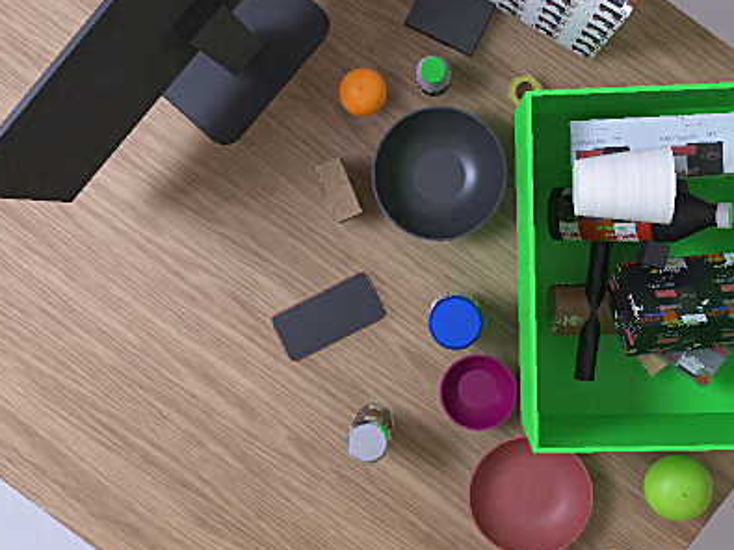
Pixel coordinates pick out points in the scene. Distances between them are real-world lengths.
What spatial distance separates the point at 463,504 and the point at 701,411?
1.084 feet

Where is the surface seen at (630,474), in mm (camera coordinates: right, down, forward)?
(344, 260, 1490)

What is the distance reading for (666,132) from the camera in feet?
4.33

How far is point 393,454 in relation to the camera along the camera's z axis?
151.1 cm

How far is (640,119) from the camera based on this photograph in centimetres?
132.2

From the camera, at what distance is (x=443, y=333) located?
137.7 centimetres

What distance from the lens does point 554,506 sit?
1.49 metres

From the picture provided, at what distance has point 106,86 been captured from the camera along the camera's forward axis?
119.5 centimetres

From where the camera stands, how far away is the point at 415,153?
1.49m

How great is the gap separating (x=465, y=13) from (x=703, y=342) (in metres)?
0.50

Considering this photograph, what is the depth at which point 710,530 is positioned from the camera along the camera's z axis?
7.016ft

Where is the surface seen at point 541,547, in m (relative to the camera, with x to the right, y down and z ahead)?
(0.226, 0.352, 1.474)

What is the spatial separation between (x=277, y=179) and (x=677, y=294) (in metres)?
0.53

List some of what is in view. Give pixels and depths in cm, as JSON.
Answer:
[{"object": "monitor", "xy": [170, 10], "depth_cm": 118.6}, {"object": "box", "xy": [688, 138], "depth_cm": 131.5}]
